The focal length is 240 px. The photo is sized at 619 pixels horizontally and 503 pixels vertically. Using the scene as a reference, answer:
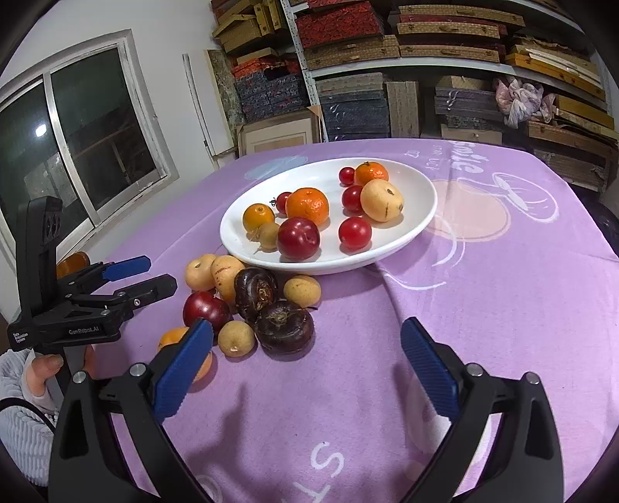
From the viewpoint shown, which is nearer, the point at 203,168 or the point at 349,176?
the point at 349,176

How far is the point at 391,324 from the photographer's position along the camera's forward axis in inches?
6.39

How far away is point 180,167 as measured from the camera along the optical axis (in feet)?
4.242

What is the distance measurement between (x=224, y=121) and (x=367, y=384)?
1791 millimetres

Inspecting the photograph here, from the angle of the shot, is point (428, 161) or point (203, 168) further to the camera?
point (203, 168)

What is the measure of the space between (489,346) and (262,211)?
254 mm

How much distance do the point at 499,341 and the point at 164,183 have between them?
162.2cm

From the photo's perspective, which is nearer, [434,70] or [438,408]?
[438,408]

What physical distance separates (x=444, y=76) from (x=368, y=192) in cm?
123.2

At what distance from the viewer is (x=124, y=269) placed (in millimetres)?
208

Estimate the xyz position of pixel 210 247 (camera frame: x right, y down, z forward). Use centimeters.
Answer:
(-13.4, -1.0, 31.5)

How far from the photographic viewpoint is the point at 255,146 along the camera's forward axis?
1.480m

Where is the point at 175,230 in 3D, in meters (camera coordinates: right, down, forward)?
(-0.252, -0.046, 0.405)

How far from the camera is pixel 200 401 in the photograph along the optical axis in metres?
0.142

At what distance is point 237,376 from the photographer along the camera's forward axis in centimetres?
15.7

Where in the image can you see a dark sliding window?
(77, 147)

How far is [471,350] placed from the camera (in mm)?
125

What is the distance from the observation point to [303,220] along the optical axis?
0.701 ft
